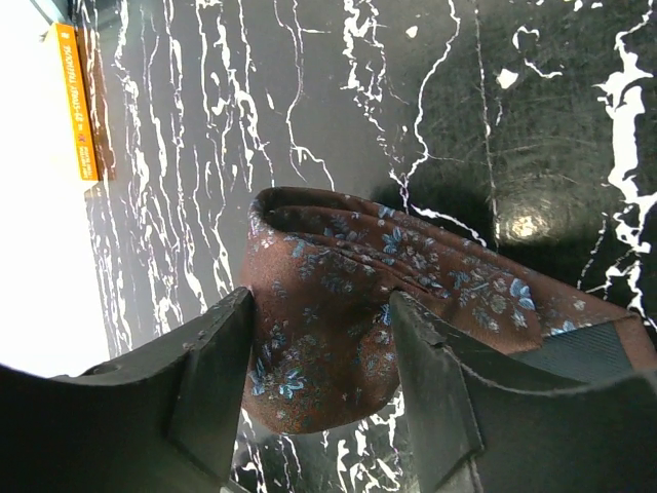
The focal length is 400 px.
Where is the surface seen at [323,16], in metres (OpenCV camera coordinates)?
(-0.003, -0.120, 0.204)

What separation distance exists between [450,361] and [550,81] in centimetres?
10.7

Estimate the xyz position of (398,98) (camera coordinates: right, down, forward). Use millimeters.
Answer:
(31, -68, 178)

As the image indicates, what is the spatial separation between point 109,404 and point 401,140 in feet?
0.52

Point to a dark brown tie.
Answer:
(339, 267)

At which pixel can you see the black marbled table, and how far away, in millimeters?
(309, 92), 218 millimeters

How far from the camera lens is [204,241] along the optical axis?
326mm

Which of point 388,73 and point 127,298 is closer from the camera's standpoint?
point 388,73

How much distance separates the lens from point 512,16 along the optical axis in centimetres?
14.0

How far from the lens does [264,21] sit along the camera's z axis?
0.24m

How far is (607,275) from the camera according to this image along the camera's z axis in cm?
13.0

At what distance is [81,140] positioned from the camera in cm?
50.1

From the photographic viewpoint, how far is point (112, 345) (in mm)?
568

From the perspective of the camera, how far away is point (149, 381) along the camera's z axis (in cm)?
6.6

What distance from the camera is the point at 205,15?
0.28m

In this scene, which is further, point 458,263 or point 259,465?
point 259,465

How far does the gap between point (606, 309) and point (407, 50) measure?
0.13 m

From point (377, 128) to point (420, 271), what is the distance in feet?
0.26

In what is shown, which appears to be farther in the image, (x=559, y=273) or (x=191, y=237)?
(x=191, y=237)
